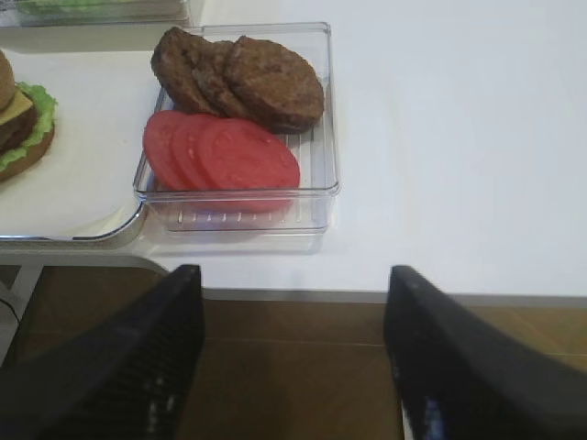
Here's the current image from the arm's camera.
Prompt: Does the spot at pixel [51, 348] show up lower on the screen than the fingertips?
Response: Yes.

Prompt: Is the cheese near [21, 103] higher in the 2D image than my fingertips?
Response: Yes.

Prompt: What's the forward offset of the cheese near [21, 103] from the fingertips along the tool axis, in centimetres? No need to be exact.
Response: Looks like 25 cm.

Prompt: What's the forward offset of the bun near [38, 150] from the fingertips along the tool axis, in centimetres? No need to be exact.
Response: Looks like 25 cm.

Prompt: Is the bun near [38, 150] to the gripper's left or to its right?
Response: left

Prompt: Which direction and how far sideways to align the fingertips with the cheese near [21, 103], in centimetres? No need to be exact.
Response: Close to 21 cm left.

